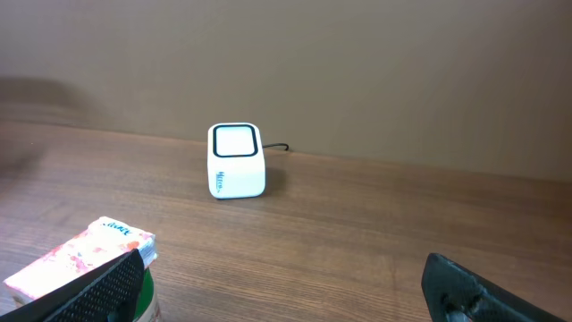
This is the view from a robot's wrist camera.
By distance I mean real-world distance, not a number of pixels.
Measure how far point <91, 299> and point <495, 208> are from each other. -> 55.8 cm
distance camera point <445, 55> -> 51.3 cm
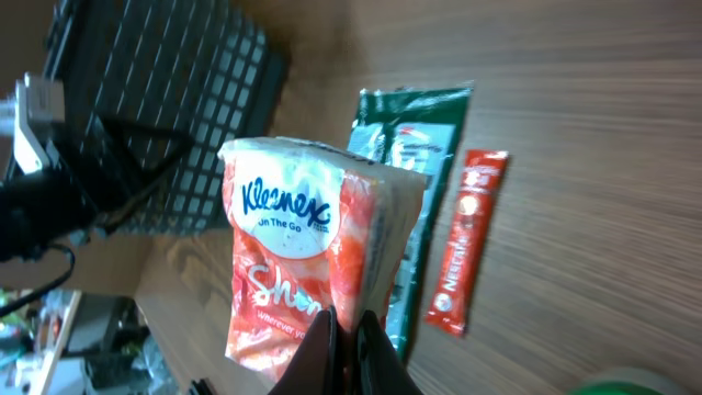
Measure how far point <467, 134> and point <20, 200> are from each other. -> 35.8 cm
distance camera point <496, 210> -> 29.4 cm
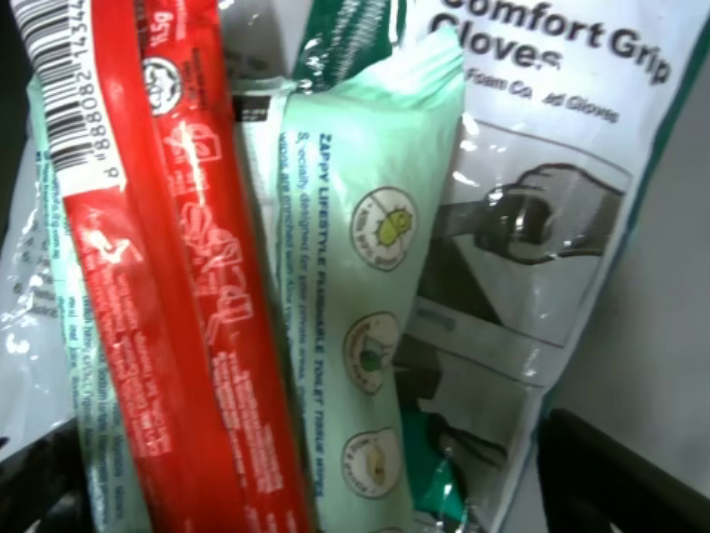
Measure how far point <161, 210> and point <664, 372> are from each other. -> 13.0 cm
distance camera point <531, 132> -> 10.3 cm
